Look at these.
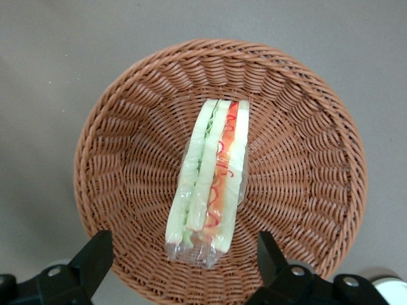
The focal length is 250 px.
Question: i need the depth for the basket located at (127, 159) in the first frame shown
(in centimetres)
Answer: 29.3 cm

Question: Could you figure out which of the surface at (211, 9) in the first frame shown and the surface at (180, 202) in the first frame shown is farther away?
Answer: The surface at (211, 9) in the first frame shown

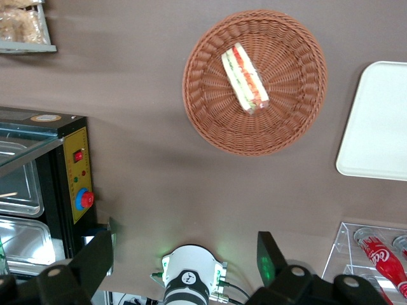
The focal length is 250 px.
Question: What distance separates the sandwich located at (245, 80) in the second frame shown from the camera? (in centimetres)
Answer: 45.9 cm

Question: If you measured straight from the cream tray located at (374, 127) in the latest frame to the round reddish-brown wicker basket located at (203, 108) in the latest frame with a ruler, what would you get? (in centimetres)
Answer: 39.8 cm

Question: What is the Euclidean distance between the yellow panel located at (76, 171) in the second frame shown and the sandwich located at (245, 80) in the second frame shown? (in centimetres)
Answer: 45.1 cm

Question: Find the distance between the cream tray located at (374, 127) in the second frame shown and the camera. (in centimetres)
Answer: 56.6 cm

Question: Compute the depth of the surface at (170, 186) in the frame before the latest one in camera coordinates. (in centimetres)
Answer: 29.1 cm

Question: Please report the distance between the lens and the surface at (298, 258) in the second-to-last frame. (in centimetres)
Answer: 27.2 cm

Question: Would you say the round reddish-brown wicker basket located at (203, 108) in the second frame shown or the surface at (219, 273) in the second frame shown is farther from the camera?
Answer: The surface at (219, 273) in the second frame shown

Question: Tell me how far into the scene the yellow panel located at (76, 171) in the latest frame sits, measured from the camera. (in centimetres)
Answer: 59.9 cm

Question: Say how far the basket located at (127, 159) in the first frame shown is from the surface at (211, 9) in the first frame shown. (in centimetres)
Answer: 19.3 cm

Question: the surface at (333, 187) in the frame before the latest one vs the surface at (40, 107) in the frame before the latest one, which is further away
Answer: The surface at (40, 107) in the frame before the latest one

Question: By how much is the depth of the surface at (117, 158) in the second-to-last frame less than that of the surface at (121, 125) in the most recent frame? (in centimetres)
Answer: 33.9 cm

